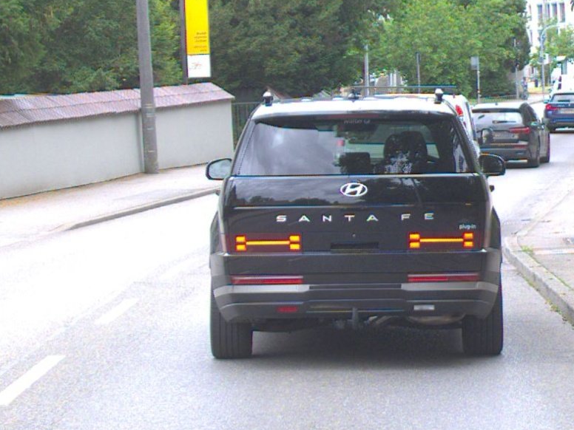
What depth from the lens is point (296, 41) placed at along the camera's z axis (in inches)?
3005

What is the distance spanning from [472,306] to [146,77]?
161 ft

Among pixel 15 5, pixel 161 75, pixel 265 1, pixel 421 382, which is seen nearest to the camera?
pixel 421 382

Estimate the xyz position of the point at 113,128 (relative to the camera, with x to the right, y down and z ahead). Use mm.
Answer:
(-3676, -1810, 53901)

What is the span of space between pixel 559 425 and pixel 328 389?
81.1 inches

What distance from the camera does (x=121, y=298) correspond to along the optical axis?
74.0 ft

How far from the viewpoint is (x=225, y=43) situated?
66.5 metres

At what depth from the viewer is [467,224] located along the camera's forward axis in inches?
598

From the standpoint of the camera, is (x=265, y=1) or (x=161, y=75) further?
(x=265, y=1)

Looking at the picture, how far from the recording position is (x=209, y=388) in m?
14.6

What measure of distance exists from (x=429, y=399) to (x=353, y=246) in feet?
4.90

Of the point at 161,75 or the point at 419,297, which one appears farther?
the point at 161,75

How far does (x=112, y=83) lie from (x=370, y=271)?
142ft

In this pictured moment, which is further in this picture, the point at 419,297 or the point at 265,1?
the point at 265,1

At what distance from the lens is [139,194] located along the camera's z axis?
47289 millimetres

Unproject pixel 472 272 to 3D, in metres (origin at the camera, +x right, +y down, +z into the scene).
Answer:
(1.11, 0.35, 15.16)

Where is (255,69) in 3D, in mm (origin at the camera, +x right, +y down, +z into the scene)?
(-951, -4435, 77311)

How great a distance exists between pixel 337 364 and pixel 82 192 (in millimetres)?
32309

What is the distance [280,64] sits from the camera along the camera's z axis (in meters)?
77.5

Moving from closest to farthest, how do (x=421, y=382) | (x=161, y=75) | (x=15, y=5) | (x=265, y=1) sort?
(x=421, y=382) < (x=15, y=5) < (x=161, y=75) < (x=265, y=1)

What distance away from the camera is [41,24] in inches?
1821

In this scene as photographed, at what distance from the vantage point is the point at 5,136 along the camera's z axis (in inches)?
1793

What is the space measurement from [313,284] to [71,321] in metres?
4.98
